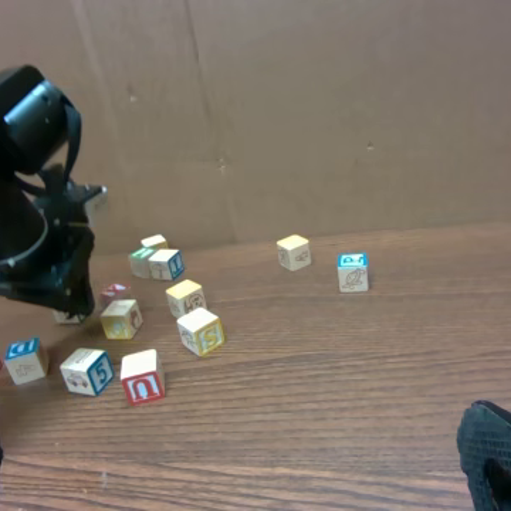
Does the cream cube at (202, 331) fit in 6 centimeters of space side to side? yes
